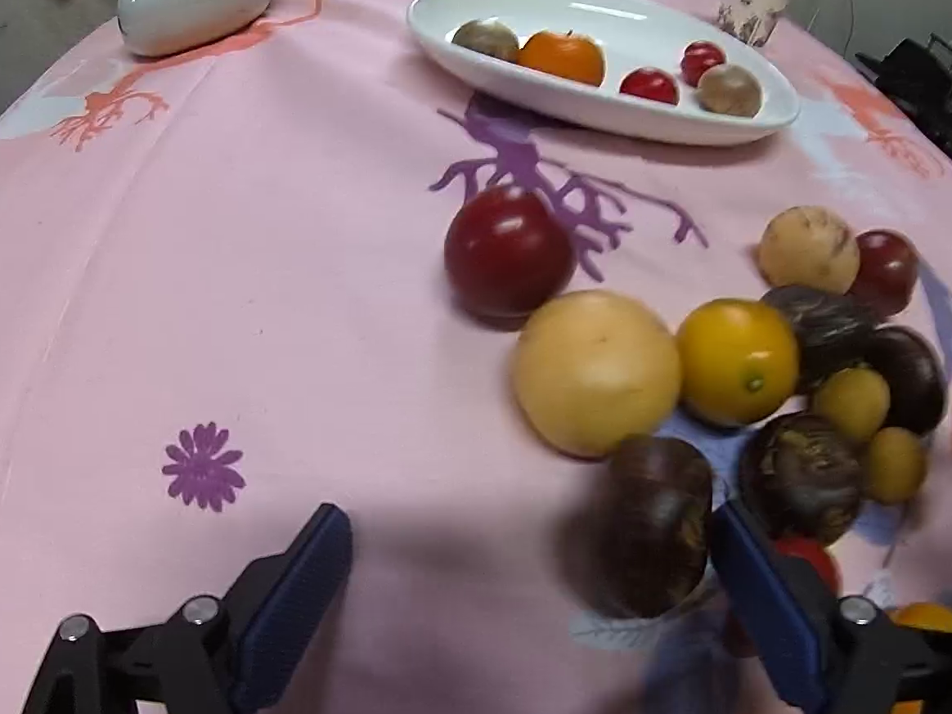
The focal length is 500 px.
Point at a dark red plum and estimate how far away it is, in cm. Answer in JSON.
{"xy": [509, 253], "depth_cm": 13.8}
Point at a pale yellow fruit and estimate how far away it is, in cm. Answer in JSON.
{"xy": [595, 371], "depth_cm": 12.1}
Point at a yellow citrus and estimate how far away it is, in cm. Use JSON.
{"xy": [738, 359], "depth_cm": 12.4}
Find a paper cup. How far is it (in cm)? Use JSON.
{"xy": [755, 3], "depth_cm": 33.9}
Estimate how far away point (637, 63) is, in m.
0.30
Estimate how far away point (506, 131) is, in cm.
22.1
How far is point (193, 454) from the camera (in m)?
0.12
